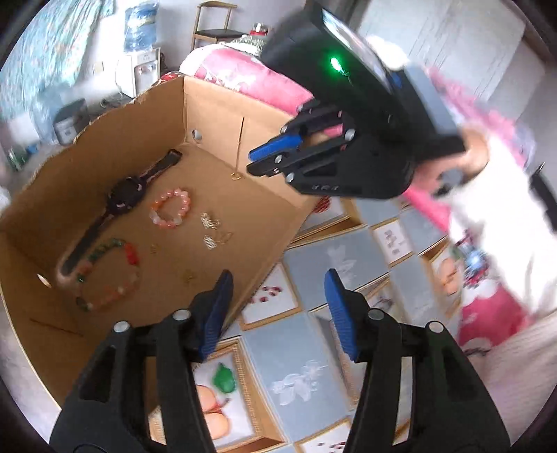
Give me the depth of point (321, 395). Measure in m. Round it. The depth is 0.16 metres.
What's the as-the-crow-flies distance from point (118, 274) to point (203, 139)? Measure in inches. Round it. That's roughly 9 inches.
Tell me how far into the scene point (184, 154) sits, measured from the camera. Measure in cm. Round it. It's 29 centimetres away.
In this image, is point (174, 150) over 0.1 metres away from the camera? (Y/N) Y.
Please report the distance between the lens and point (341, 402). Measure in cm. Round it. Close to 16 centimetres.
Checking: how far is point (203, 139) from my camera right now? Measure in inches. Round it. Depth: 11 inches.
